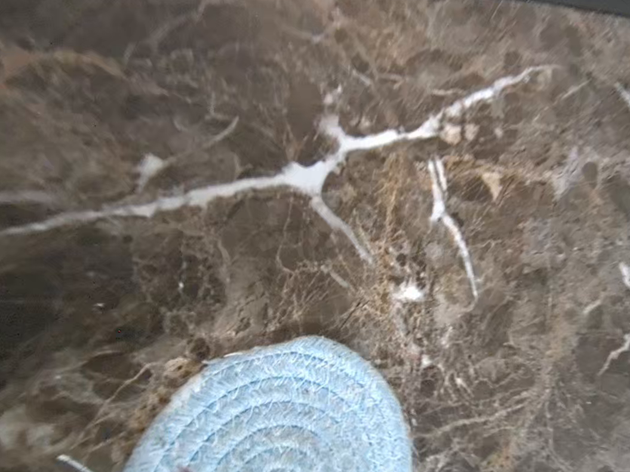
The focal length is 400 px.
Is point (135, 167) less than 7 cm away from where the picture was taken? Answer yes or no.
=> no
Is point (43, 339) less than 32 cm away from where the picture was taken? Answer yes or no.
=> yes
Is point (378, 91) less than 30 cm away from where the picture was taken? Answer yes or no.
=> yes
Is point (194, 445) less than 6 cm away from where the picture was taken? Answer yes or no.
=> no
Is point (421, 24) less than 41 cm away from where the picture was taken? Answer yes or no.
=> yes
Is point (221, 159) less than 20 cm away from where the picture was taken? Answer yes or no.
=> yes
